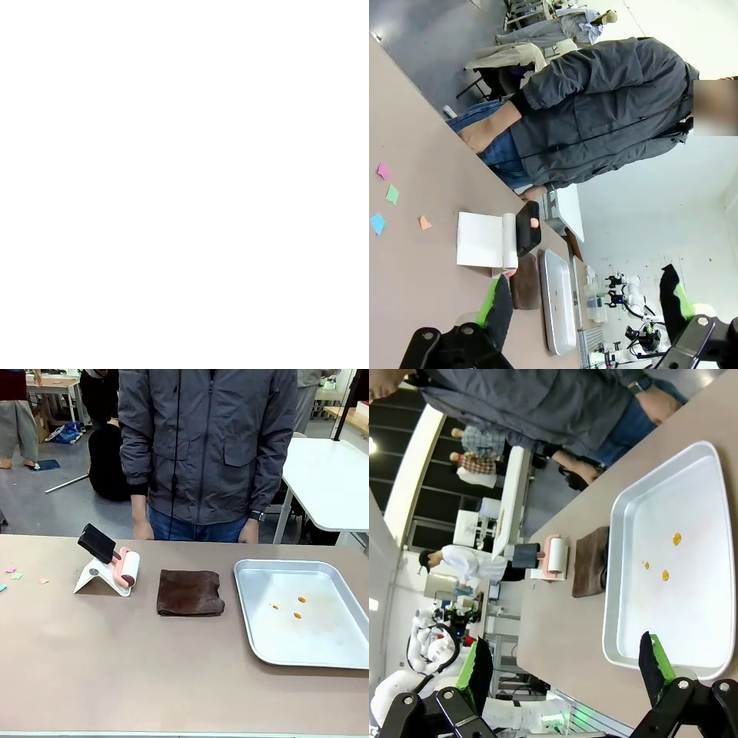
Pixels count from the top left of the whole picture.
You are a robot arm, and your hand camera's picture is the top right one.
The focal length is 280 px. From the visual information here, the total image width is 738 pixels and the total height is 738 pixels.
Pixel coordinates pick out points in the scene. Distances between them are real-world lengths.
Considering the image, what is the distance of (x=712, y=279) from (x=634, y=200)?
1.581 metres

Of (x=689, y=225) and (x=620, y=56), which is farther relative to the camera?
(x=689, y=225)

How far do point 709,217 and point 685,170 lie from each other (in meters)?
0.965

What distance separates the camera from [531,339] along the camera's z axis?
67.1cm

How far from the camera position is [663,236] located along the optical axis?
370.9 centimetres

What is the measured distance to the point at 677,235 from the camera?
3.644 metres

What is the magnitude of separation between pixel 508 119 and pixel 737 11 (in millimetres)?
2564

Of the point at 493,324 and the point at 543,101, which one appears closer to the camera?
the point at 493,324

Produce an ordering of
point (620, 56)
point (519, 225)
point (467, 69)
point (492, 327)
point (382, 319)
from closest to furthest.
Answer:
1. point (492, 327)
2. point (382, 319)
3. point (519, 225)
4. point (620, 56)
5. point (467, 69)

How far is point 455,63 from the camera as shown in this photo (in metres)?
2.006

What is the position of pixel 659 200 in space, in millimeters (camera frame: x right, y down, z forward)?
(1495, 232, 3757)

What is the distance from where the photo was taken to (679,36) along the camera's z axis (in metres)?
2.232

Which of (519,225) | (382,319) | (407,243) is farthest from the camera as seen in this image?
(519,225)

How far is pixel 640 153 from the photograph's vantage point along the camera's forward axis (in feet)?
2.884

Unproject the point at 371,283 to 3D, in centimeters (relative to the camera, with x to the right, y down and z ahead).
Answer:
(-22.2, 11.8, 27.4)

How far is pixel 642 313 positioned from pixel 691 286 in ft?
5.986

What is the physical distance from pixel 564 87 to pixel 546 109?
0.336ft

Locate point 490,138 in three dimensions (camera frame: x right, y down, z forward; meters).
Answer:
(-0.178, -0.132, 0.770)

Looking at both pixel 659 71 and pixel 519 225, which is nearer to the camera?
pixel 519 225

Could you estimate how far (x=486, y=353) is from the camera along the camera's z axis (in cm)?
8.2

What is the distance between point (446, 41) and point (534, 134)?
1.673 m

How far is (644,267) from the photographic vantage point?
361.4 cm

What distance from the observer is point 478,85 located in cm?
230.1
